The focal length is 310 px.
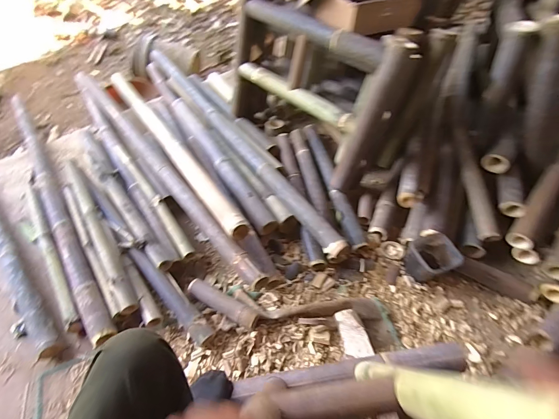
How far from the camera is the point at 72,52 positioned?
2.272 metres

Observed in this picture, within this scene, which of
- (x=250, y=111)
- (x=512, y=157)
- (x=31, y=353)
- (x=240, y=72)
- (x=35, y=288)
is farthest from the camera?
(x=250, y=111)

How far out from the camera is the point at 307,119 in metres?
1.494

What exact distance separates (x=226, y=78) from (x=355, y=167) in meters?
0.977

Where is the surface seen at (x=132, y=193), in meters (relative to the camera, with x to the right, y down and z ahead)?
(-0.546, -0.059, 1.133)

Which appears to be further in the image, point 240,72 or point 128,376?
point 240,72

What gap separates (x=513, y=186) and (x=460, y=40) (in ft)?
3.947

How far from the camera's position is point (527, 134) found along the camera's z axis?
105.9cm

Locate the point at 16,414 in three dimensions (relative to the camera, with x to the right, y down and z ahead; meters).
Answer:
(-0.642, 0.502, 0.733)

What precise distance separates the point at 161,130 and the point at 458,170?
1167mm

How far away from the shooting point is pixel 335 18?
40.32 inches

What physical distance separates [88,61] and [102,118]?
1.116 metres

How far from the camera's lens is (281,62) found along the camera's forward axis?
1.412m

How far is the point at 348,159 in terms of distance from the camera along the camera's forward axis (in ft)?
3.512

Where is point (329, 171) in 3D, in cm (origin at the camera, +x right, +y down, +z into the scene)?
(18.5, -14.6, 120.4)

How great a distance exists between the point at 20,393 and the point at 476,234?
4.411 feet

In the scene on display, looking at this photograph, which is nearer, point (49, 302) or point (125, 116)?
point (49, 302)

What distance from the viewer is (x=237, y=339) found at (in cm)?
86.2

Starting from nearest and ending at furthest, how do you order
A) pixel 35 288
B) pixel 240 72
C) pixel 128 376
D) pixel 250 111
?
pixel 128 376 → pixel 35 288 → pixel 240 72 → pixel 250 111

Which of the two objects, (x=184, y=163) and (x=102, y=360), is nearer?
(x=102, y=360)

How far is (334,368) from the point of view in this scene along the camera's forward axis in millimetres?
738

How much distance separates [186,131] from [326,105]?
62.3 cm

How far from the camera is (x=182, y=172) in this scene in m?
1.087
